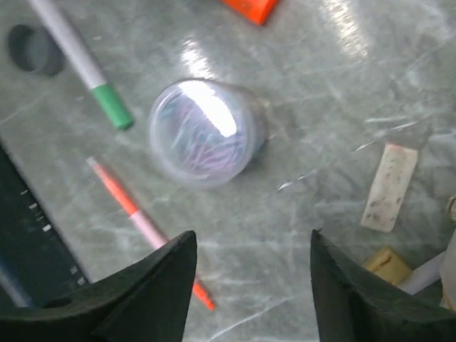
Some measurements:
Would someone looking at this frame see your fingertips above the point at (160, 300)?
Yes.
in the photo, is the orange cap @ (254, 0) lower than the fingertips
No.
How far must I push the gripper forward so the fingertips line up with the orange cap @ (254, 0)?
0.135 m.
